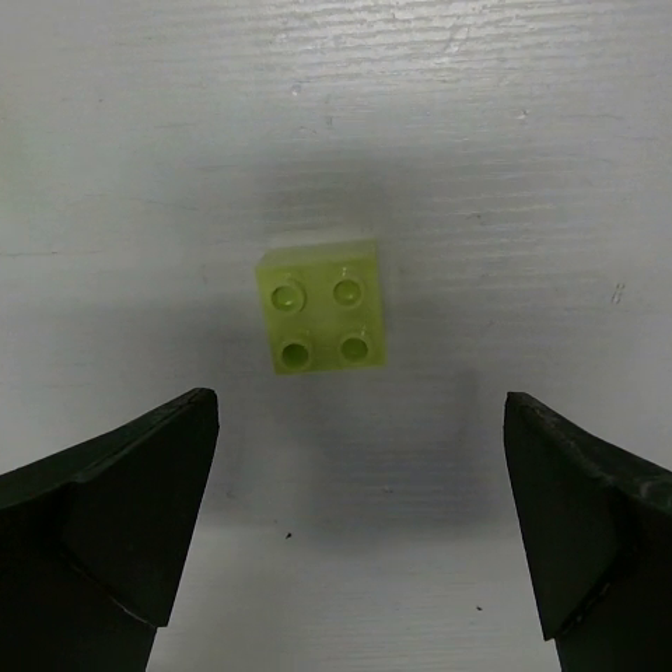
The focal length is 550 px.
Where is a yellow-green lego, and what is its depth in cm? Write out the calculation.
Pixel: (325, 308)
Edge pixels: (263, 313), (383, 301)
Span in pixels = √((383 - 263)² + (313 - 301)²) = 121 px
True span ≈ 3.2 cm
Depth = focal length × true span / span in pixels = 550 × 3.2 / 121 = 14.5 cm
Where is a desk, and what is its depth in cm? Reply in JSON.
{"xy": [640, 168], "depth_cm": 15.0}
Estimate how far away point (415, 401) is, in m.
0.178
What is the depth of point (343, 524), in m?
0.198
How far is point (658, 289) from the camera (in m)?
0.163
